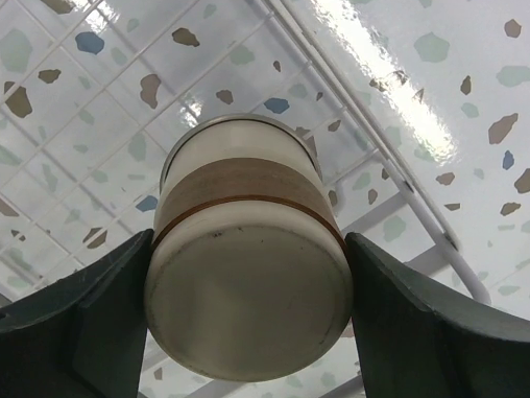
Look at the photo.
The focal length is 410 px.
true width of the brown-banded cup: 0.06 metres
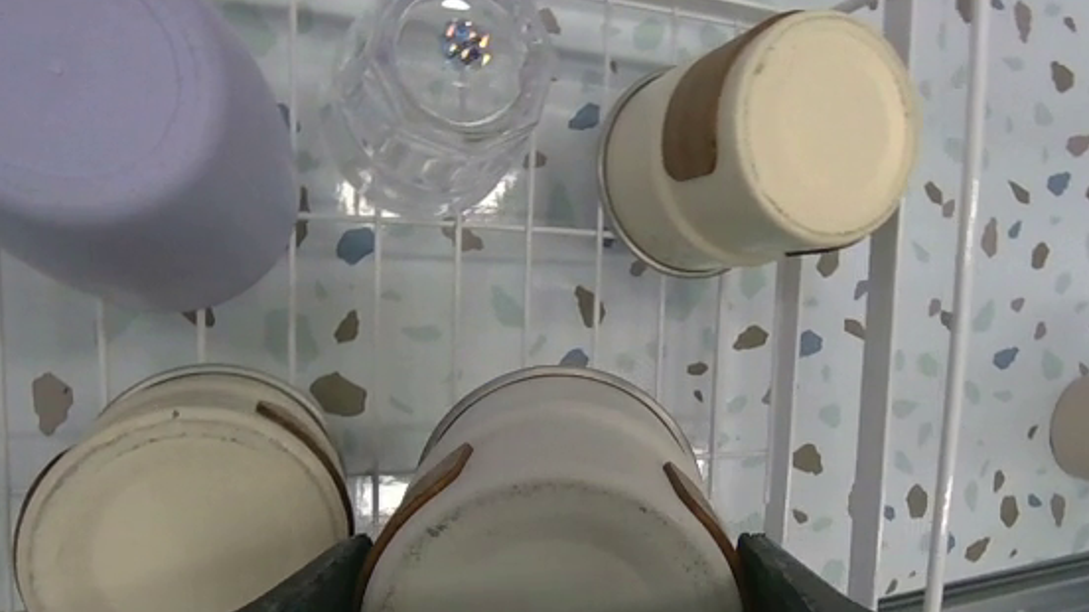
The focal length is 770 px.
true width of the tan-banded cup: 0.06 metres
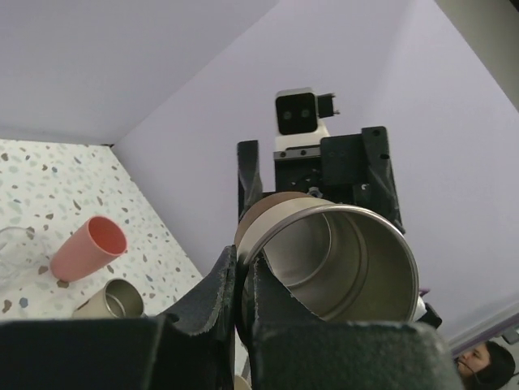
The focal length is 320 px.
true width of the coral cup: 0.07 metres
